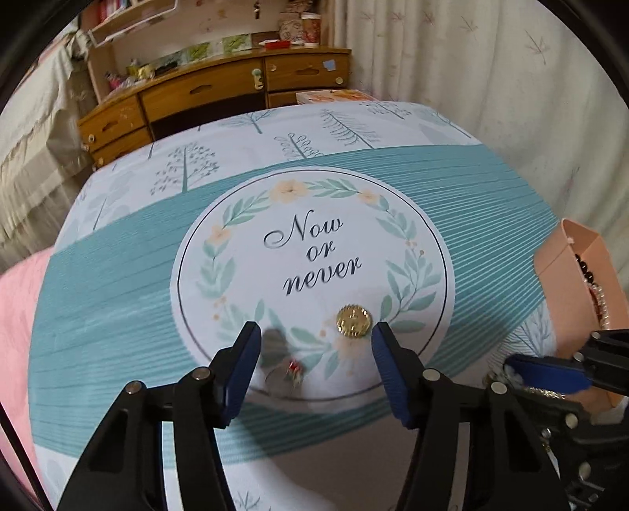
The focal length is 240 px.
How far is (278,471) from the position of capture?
8.8 centimetres

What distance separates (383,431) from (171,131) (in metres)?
1.093

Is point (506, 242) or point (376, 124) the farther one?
point (376, 124)

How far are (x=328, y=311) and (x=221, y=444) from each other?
0.098 metres

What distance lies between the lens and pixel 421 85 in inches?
18.84

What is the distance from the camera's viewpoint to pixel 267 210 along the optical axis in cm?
18.8

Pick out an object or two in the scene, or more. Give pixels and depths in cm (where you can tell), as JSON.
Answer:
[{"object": "round gold brooch", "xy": [354, 321], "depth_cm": 13.4}, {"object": "wooden desk", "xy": [220, 90], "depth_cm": 68.4}, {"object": "pink quilt", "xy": [16, 315]}, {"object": "red stone", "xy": [293, 366], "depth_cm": 12.2}]

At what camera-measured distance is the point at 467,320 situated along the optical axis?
13.3cm

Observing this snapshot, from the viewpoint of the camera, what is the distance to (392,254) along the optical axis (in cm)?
16.3

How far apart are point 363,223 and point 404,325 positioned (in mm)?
83

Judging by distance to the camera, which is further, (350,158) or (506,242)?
(350,158)

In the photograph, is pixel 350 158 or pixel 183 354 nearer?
pixel 183 354

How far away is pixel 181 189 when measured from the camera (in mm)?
212

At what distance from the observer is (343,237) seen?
171 millimetres

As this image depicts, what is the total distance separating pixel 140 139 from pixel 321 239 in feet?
3.377

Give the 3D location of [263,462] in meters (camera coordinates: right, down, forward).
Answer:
(-0.025, 0.099, 0.091)

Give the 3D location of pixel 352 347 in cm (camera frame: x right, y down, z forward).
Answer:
(2.2, 4.4, 12.7)

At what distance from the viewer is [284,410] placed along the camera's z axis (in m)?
0.108
